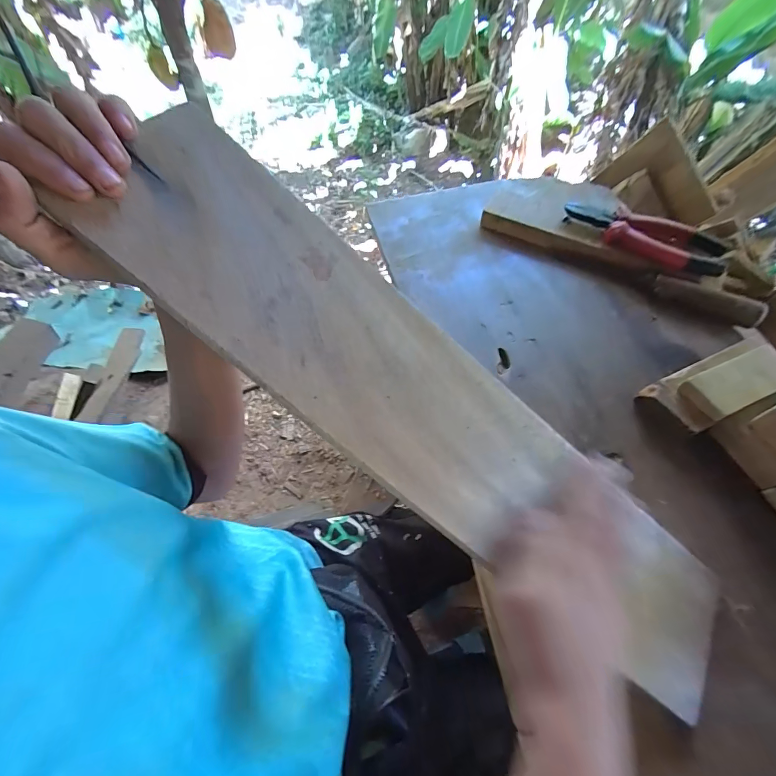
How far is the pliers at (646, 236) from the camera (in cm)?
45.9
